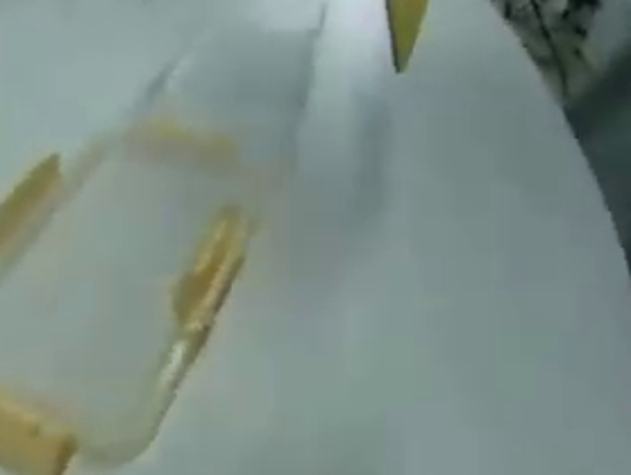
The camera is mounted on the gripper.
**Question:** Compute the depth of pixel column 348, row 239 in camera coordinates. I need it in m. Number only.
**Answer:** 0.249

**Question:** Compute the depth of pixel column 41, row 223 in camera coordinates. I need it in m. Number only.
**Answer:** 0.216

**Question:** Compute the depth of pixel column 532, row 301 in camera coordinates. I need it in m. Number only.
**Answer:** 0.251

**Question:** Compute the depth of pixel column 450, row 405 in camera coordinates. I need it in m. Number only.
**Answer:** 0.196

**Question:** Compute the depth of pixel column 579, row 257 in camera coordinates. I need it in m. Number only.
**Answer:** 0.290

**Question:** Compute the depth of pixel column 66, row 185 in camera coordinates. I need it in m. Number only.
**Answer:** 0.239

